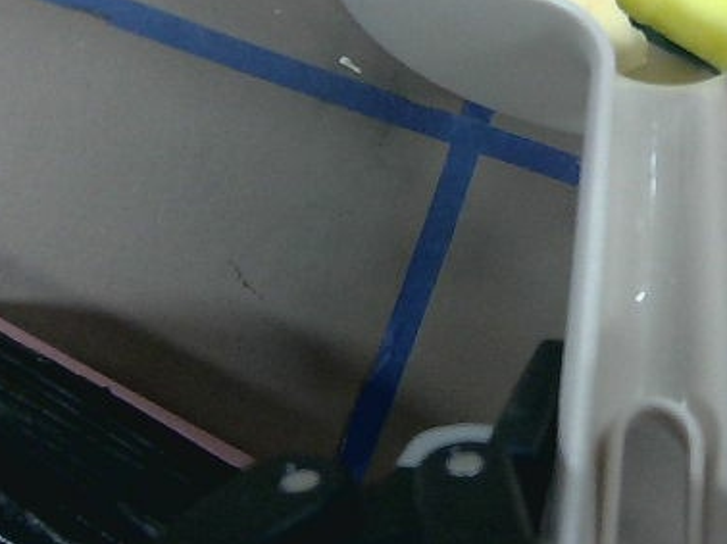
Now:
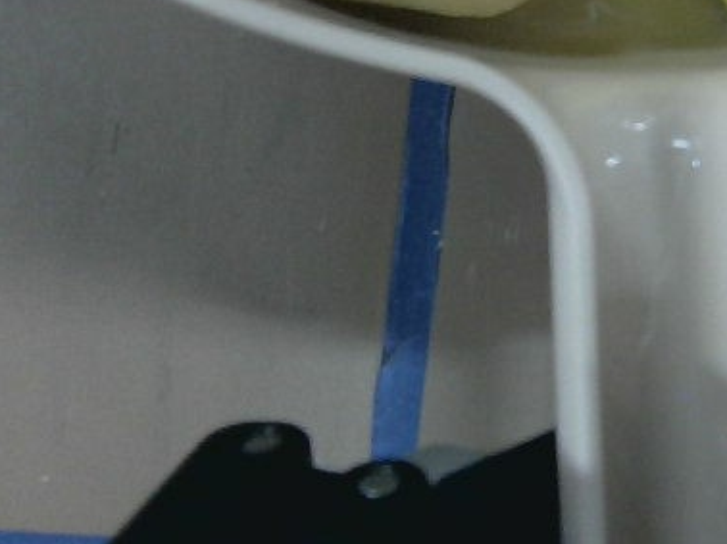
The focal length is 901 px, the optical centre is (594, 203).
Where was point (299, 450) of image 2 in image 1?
on the gripper
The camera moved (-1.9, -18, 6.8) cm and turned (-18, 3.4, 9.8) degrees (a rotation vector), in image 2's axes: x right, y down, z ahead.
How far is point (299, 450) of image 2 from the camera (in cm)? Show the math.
Same point in image 1: it moves with the camera, so can't triangulate
Estimated depth ~ 10.8 cm
